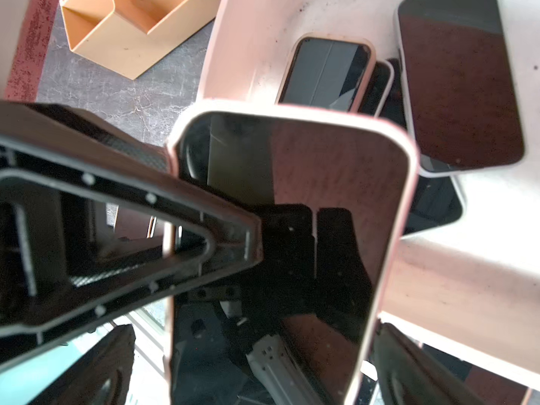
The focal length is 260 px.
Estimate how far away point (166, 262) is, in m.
0.078
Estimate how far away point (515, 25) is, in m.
0.206
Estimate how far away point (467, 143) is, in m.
0.203
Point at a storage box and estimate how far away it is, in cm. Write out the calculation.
Pixel: (131, 15)
Edges: (64, 25), (203, 25)
Span in pixels = 203 - 64 = 139 px
Actual span ~ 17.4 cm
Depth = focal length * actual span / span in pixels = 260 * 17.4 / 139 = 32.5 cm
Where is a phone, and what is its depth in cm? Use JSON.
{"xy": [459, 94], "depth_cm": 20.7}
